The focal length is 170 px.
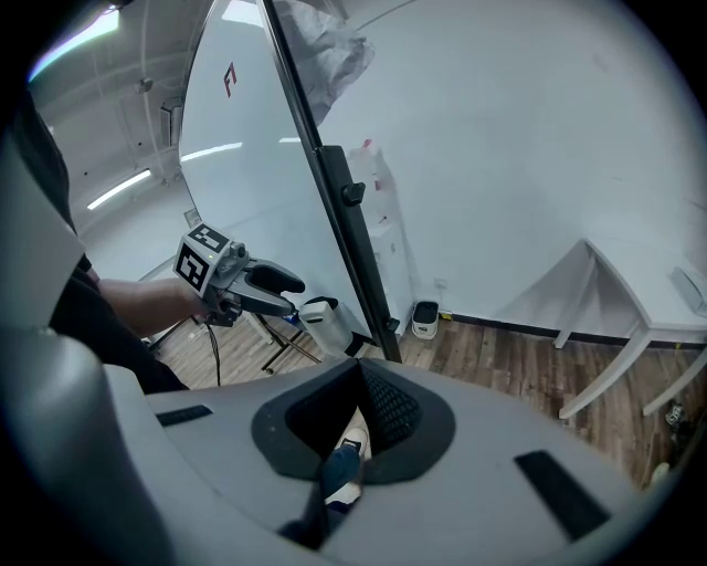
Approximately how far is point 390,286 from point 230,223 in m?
0.941

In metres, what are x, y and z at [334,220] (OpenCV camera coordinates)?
(-0.026, -0.070, 0.190)

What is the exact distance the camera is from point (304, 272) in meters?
0.332

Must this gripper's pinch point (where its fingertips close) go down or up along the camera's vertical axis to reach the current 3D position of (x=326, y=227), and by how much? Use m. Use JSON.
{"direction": "up", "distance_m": 0.124}

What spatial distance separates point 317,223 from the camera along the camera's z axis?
0.228 meters

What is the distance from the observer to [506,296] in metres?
0.889

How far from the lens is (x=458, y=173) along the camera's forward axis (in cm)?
71.7

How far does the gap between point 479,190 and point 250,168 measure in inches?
39.48

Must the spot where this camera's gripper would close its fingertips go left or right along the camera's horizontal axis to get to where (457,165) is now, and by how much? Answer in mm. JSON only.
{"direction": "right", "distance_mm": 541}

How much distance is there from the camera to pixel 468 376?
0.867 meters

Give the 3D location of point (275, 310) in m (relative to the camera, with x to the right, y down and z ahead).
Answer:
(-0.117, 0.045, 0.224)

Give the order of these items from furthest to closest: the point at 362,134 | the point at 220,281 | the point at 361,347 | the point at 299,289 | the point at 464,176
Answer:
the point at 362,134 → the point at 464,176 → the point at 361,347 → the point at 299,289 → the point at 220,281

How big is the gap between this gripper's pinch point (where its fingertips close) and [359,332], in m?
0.231

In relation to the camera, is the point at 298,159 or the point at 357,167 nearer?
the point at 298,159

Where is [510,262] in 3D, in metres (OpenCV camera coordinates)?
(0.919, -0.099, 0.780)

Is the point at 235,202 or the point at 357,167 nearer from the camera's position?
the point at 235,202

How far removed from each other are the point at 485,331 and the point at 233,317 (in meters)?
1.477

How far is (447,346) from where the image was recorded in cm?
108.5

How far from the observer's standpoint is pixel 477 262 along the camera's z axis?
916 millimetres

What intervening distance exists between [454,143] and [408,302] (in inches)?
43.94

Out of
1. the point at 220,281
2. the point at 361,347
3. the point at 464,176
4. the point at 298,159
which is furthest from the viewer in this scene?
the point at 464,176

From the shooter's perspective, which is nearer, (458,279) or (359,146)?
(359,146)

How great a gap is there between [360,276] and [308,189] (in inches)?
5.32

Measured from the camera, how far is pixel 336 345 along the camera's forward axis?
0.309 metres

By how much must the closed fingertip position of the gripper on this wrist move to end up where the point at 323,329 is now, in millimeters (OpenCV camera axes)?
(-52, 37, 178)

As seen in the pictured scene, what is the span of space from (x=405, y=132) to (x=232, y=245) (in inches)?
40.70

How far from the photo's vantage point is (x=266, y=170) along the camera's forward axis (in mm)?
222
